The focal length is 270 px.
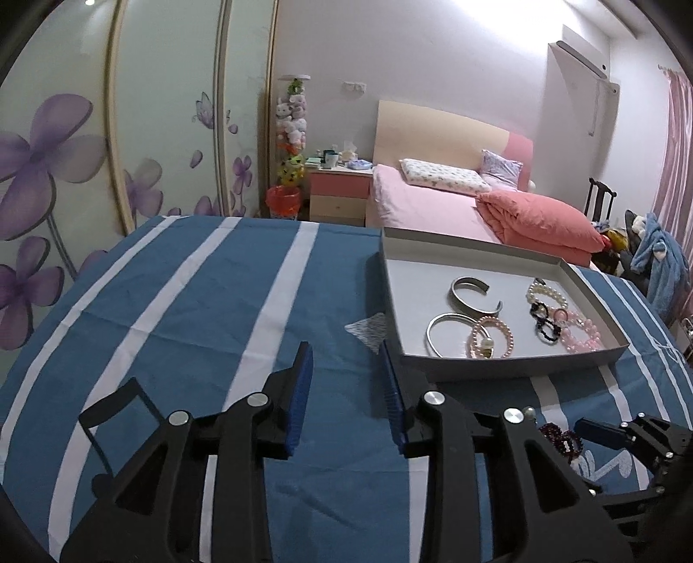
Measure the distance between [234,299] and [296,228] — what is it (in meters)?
0.17

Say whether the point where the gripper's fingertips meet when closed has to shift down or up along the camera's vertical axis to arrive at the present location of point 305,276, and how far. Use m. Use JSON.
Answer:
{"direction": "up", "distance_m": 0.040}

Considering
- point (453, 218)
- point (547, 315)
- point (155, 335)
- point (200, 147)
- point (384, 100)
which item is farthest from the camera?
point (384, 100)

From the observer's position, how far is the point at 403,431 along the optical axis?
0.07 m

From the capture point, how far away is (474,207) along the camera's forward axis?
58.74 inches

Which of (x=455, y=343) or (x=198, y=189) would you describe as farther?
(x=198, y=189)

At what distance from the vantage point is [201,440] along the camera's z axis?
0.06 m

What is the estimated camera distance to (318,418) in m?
0.16

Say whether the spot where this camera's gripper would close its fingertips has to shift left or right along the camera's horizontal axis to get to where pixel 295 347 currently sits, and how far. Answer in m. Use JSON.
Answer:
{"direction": "left", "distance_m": 0.041}

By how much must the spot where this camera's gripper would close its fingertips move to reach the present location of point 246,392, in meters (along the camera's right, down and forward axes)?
(-0.071, 0.045, 0.039)

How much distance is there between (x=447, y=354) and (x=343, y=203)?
1824mm

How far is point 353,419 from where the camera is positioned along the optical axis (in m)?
0.16

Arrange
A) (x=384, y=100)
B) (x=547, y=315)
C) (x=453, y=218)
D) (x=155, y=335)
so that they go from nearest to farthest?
(x=155, y=335) → (x=547, y=315) → (x=453, y=218) → (x=384, y=100)

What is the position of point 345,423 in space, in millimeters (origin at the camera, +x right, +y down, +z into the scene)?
(0, 95, 161)

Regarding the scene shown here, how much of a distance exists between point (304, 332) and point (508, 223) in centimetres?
126.2

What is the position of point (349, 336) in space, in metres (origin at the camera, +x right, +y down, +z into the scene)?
(0.003, 0.047, 0.225)

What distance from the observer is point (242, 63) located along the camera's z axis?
112.9 cm

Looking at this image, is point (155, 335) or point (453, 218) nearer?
point (155, 335)

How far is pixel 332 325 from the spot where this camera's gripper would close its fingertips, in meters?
0.10

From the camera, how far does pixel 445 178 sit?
1634 mm

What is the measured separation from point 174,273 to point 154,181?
0.80 meters

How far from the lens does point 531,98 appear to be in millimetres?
1533

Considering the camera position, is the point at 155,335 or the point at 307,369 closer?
the point at 307,369

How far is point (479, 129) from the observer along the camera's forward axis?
1.75 m

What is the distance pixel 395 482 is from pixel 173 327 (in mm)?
222

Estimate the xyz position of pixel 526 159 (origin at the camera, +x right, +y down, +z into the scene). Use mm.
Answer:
(1617, -1091, 1812)

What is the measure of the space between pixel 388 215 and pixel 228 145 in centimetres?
99.2
